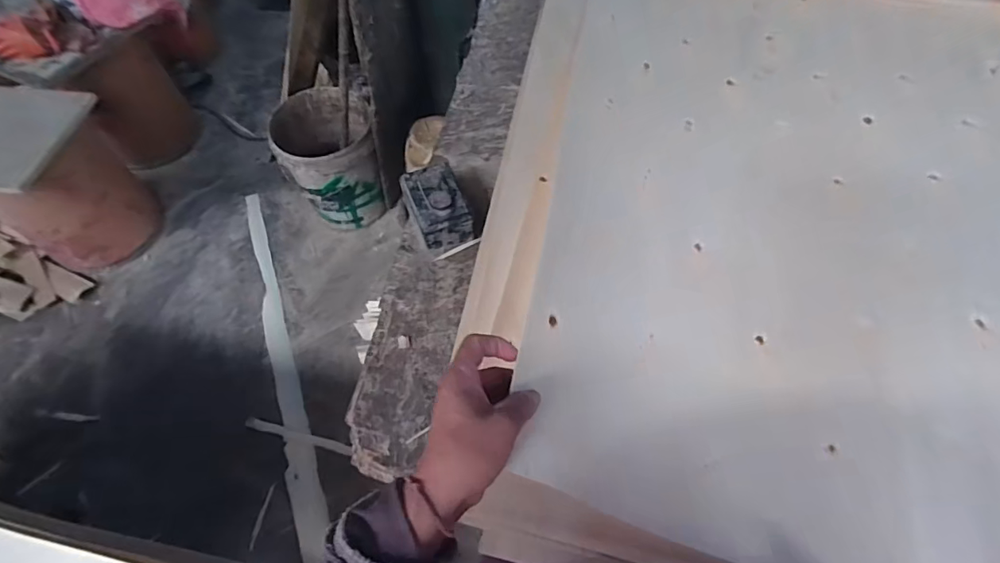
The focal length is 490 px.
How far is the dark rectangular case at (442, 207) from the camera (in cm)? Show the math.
Opposite edges: (421, 168), (457, 247)
True size ≈ 12.3 cm
Apparent size = √((457 - 421)² + (247 - 168)²) = 87 px
Distance = focal length · true size / apparent size = 490 · 12.3 / 87 = 69.3 cm
